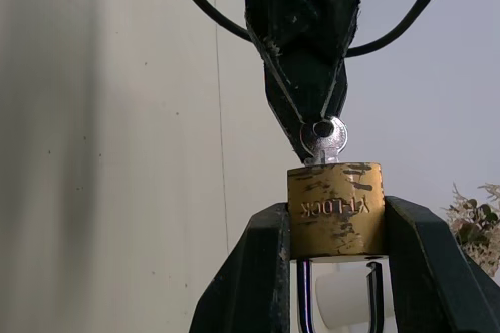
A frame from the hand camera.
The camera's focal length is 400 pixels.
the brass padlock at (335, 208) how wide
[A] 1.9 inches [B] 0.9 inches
B

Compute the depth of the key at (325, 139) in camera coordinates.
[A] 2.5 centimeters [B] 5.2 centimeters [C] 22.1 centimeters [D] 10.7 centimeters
D

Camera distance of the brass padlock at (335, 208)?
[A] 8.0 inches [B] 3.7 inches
B

